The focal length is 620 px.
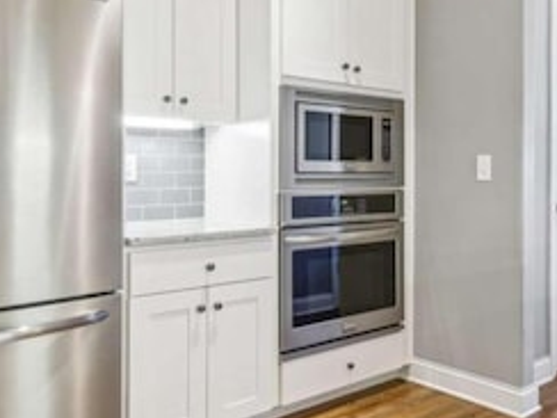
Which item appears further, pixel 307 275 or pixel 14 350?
pixel 307 275

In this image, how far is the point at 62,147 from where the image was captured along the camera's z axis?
2241 millimetres

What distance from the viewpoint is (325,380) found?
10.0 ft

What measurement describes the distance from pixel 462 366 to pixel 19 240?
6.98 feet

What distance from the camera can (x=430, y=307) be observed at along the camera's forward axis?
3298 mm

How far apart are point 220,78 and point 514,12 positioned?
4.78ft

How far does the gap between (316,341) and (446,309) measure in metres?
0.74

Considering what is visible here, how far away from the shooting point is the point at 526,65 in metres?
2.81

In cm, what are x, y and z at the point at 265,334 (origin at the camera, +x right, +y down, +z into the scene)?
(-3, 55, 286)

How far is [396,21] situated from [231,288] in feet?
5.44

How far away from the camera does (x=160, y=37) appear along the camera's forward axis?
9.19 ft

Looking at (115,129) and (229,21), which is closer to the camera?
(115,129)

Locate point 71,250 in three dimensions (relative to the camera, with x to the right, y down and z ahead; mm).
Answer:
(-662, 130, 2274)

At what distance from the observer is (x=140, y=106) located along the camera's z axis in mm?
2772

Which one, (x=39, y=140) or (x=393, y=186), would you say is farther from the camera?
(x=393, y=186)

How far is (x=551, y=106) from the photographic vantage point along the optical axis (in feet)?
10.0

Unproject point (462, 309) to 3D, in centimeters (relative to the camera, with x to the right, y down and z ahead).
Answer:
(97, 52, 314)

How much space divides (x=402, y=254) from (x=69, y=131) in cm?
181

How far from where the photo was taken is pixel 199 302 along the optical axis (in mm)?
2659

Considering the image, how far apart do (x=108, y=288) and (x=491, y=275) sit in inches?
69.6

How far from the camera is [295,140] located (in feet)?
9.55
